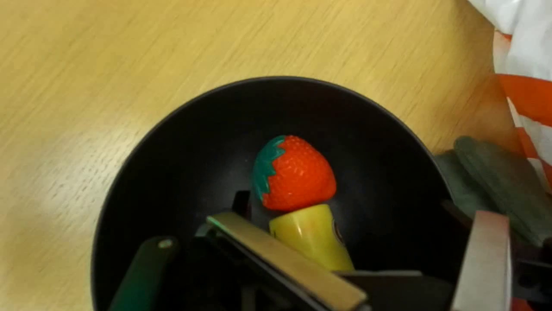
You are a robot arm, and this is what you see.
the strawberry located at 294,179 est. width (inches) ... 2
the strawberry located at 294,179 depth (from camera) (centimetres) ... 18
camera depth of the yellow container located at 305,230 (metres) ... 0.17
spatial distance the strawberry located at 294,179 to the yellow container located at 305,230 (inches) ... 1
